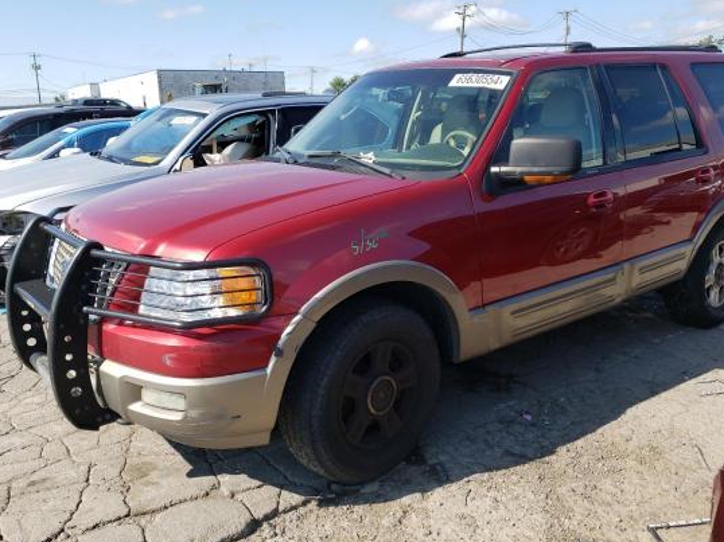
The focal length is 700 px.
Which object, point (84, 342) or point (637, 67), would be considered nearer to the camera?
point (84, 342)

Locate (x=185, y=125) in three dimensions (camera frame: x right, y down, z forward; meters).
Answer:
(-1.62, -1.33, 6.51)

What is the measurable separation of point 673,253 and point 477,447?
2.02 m

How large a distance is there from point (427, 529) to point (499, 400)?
4.31 feet

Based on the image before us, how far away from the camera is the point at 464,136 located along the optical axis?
12.0ft

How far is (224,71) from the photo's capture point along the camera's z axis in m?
48.1

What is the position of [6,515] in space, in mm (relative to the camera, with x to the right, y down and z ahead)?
(-1530, 1054, 3095)

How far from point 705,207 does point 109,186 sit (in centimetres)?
453

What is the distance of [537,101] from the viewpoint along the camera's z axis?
380cm

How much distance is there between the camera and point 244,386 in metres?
2.74

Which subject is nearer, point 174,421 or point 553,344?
point 174,421

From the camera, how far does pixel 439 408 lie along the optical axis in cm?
402

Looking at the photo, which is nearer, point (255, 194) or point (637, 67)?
point (255, 194)

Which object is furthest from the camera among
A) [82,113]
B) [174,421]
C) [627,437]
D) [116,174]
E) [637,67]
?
[82,113]

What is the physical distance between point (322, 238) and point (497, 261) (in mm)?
1035

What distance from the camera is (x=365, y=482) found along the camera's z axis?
10.7 feet

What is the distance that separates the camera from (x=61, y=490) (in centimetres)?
328

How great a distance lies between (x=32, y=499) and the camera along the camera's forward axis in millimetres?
3212

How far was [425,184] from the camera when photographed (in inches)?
130

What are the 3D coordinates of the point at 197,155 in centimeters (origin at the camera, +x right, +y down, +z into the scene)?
(-146, -103, 631)

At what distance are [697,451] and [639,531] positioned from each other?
0.82m

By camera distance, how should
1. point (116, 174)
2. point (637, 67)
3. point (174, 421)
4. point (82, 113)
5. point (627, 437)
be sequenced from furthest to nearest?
point (82, 113), point (116, 174), point (637, 67), point (627, 437), point (174, 421)

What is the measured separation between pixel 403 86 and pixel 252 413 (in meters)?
2.29
